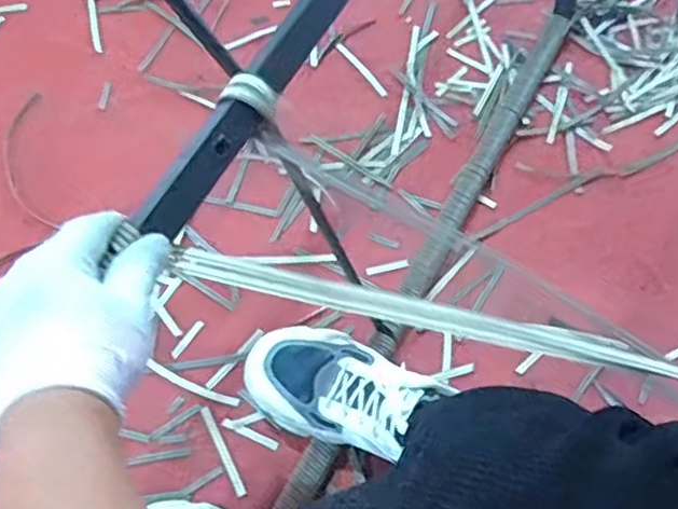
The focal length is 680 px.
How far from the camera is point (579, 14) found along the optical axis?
0.92 metres

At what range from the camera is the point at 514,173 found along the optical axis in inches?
32.57

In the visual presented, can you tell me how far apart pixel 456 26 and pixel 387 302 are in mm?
621

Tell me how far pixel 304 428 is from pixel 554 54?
23.36 inches

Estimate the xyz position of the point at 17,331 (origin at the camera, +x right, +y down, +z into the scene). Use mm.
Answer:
(-152, 36, 326)

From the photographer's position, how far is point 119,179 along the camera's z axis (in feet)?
2.57

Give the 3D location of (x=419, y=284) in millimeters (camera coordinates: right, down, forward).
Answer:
(93, 34, 778)

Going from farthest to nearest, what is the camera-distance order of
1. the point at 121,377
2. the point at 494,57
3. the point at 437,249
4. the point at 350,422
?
the point at 494,57
the point at 437,249
the point at 350,422
the point at 121,377

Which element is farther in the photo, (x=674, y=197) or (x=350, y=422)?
(x=674, y=197)

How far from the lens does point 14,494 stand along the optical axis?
0.830 ft

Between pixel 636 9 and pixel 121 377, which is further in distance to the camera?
pixel 636 9

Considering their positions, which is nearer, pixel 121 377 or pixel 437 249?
pixel 121 377

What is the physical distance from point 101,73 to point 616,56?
0.67m

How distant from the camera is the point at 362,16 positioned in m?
0.91

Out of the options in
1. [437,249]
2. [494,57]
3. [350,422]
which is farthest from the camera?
[494,57]

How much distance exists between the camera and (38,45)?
0.88 m

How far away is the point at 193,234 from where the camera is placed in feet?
2.55

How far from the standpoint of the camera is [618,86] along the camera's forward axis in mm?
878

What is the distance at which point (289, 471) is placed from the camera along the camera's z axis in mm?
686

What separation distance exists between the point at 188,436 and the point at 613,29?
2.464 ft

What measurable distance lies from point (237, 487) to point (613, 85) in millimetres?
675

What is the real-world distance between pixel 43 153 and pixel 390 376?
0.49 meters

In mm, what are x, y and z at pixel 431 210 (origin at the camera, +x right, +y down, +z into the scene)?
(111, -52, 811)
